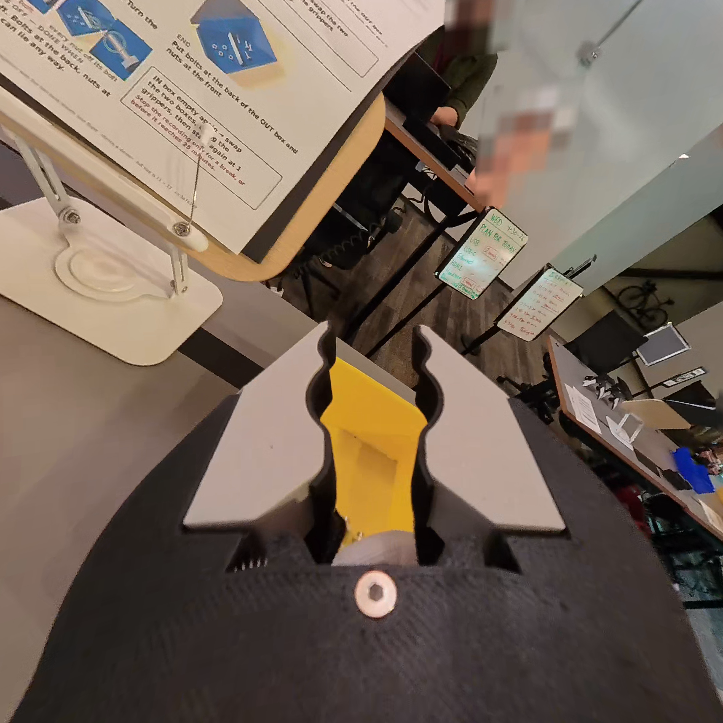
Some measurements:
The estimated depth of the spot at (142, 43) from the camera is two hundred seventy-nine millimetres.
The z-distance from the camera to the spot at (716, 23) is two thousand seven hundred thirty-one millimetres.
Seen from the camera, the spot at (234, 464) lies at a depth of seventy-five millimetres.
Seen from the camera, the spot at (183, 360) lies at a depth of four hundred ten millimetres.
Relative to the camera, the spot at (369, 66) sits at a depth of three hundred thirteen millimetres.
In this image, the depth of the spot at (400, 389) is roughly five hundred ninety-nine millimetres.
